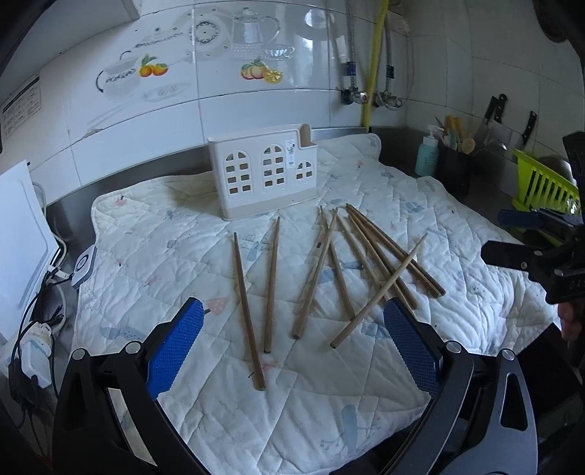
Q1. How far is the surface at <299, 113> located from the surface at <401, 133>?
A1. 37.8 cm

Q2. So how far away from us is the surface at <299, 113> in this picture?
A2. 50.5 cm

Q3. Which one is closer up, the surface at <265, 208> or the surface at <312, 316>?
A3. the surface at <312, 316>

